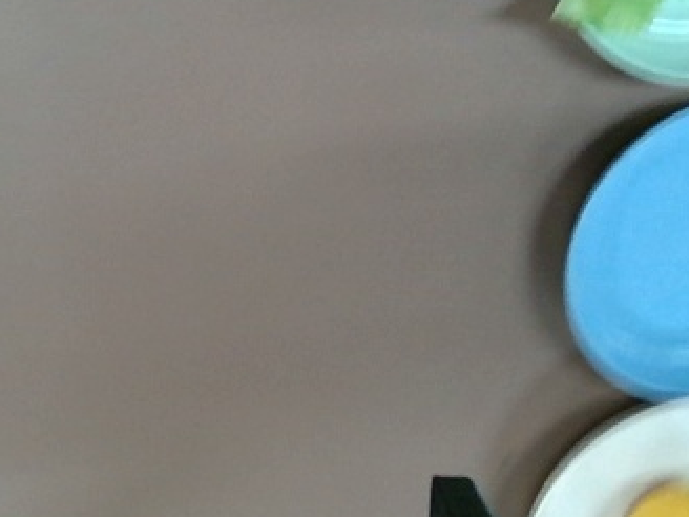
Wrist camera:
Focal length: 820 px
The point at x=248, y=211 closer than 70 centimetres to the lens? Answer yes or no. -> Yes
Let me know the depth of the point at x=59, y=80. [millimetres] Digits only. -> 430
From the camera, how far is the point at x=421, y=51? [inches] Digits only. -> 18.4
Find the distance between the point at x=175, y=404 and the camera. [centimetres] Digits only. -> 52.2
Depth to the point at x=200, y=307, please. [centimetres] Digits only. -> 49.9
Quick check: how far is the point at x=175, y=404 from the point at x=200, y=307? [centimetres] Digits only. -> 7.0
